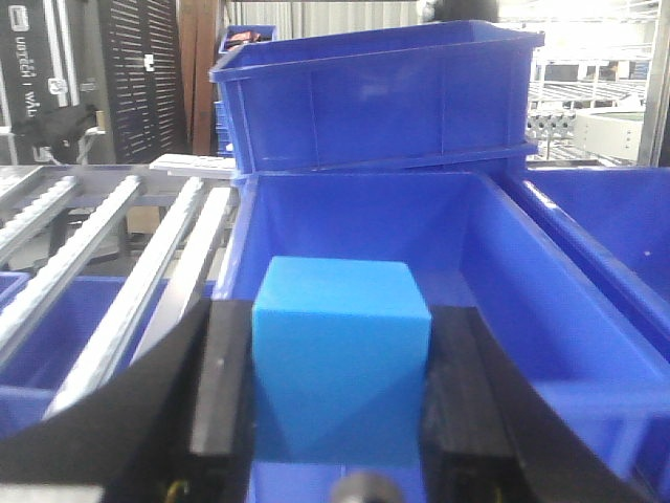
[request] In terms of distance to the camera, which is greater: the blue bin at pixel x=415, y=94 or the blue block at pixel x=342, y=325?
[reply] the blue bin
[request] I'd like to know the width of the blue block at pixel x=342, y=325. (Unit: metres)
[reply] about 0.033 m
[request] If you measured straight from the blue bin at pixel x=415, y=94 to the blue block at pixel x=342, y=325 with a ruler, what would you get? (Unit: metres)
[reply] about 0.670 m
